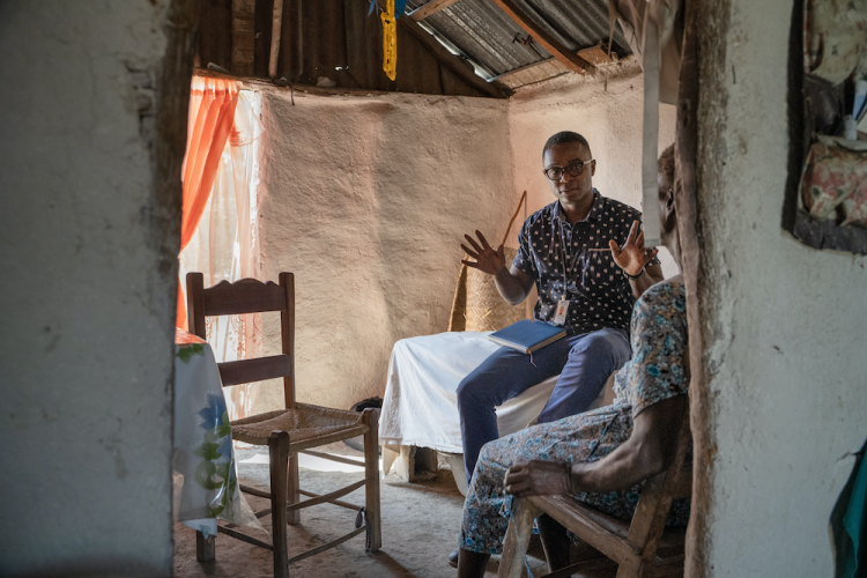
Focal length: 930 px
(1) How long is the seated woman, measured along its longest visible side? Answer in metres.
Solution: 1.16 m
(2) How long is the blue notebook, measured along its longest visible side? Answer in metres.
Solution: 0.27 m
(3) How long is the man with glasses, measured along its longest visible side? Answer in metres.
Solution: 1.26 m
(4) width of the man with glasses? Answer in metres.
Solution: 0.60 m
